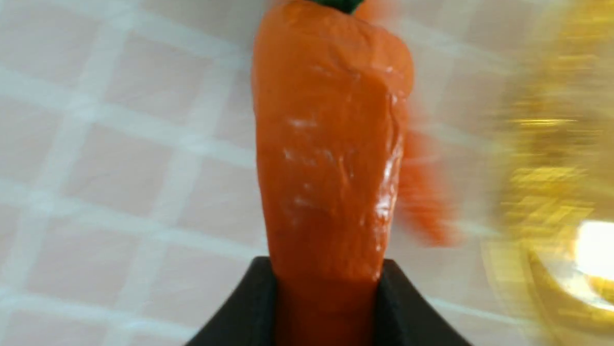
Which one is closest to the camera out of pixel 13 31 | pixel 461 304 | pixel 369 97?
pixel 369 97

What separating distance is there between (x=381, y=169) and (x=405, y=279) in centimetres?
2.6

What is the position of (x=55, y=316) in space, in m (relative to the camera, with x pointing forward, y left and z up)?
(0.192, 0.103, -0.058)

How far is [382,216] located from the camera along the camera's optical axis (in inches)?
3.80

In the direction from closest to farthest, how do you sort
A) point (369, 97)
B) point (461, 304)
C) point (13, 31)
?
point (369, 97) < point (13, 31) < point (461, 304)

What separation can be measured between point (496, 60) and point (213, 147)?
0.14 metres

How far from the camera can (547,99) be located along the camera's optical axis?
228 mm

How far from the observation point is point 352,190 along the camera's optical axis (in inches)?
3.67

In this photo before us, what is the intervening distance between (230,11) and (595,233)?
0.674 feet

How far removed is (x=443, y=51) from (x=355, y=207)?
0.496 feet

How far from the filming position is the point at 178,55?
0.646 ft

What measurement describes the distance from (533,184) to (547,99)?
4.2 cm

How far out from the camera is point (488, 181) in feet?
0.74

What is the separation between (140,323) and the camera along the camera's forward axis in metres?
0.20

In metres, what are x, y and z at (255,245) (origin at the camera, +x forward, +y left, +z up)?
(0.206, 0.023, -0.032)

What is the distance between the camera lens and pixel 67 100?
190mm

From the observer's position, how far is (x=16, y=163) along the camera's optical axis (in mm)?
187

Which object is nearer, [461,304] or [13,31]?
[13,31]

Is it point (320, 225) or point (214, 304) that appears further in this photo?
point (214, 304)

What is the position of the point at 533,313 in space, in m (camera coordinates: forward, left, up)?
(0.230, -0.112, -0.069)

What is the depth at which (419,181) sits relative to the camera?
0.22 meters

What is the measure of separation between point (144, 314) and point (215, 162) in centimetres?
7.1

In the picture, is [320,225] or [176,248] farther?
[176,248]
